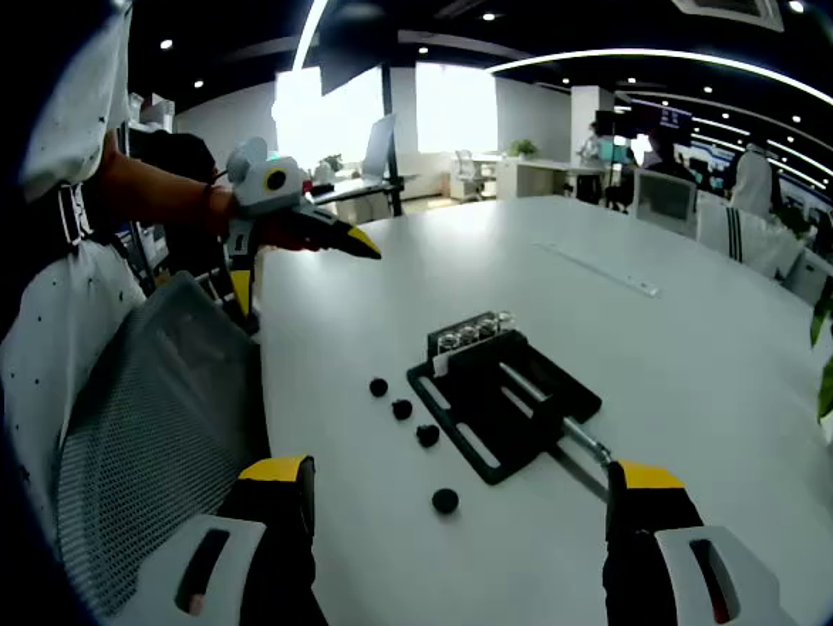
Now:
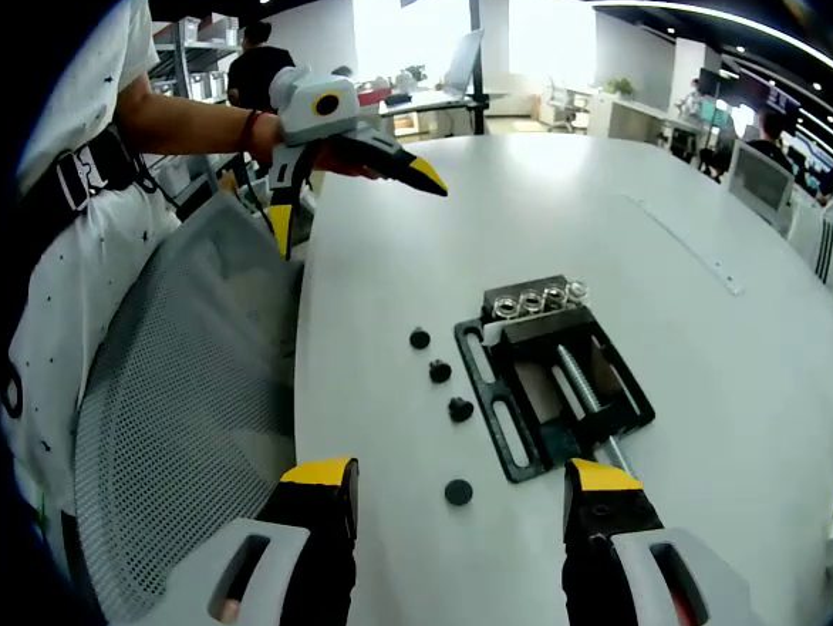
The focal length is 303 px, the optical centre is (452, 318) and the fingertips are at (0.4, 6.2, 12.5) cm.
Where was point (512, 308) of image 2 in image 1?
[453, 340]
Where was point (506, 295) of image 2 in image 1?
[447, 332]
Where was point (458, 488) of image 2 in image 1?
[444, 496]
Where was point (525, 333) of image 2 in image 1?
[468, 358]
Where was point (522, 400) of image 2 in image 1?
[478, 415]
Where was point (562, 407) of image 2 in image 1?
[515, 411]
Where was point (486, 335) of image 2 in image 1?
[436, 366]
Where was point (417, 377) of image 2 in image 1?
[382, 417]
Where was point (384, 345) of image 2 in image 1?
[347, 396]
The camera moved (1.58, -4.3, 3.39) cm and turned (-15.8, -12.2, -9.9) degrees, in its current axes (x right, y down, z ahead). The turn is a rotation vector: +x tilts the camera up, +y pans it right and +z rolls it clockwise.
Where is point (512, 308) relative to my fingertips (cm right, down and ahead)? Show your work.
Same point in image 1: (453, 340)
Lens distortion: small
Corrected for the turn = (453, 340) rotated by (15.8, 12.2, 9.9) degrees = (523, 261)
Parallax in y = 261 - 308 = -47 px
Pixels from centre = 261 - 318 = -57 px
Depth = (focal length × move down - pixels from centre × move ahead) / parallax = (303 × (-4.3) - (-57) × 3.39) / (-47) = (-1302.9 - (-193.23)) / (-47) = -1109.67 / (-47) = 23.6 cm
Right of the camera = (x - centre x) × depth / focal length = (512 - 452) × 23.6 / 303 = 4.7 cm
Down from the camera = (y - centre y) × depth / focal length = (308 - 318) × 23.6 / 303 = -0.8 cm
Offset = (right, down, depth) - fingertips = (4.7, -0.8, 23.6) - (0.4, 6.2, 12.5) = (4.3, -7.0, 11.1) cm
Between the fingers? no
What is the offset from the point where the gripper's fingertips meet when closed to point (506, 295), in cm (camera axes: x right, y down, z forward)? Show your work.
Same point in image 1: (447, 332)
Lens distortion: small
Corrected for the turn = (447, 332) rotated by (15.8, 12.2, 9.9) degrees = (518, 251)
Parallax in y = 251 - 295 = -44 px
Pixels from centre = 251 - 318 = -67 px
Depth = (focal length × move down - pixels from centre × move ahead) / parallax = (303 × (-4.3) - (-67) × 3.39) / (-44) = (-1302.9 - (-227.13)) / (-44) = -1075.77 / (-44) = 24.4 cm
Right of the camera = (x - centre x) × depth / focal length = (506 - 452) × 24.4 / 303 = 4.3 cm
Down from the camera = (y - centre y) × depth / focal length = (295 - 318) × 24.4 / 303 = -1.9 cm
Offset = (right, down, depth) - fingertips = (4.3, -1.9, 24.4) - (0.4, 6.2, 12.5) = (3.9, -8.1, 11.9) cm
Between the fingers? no
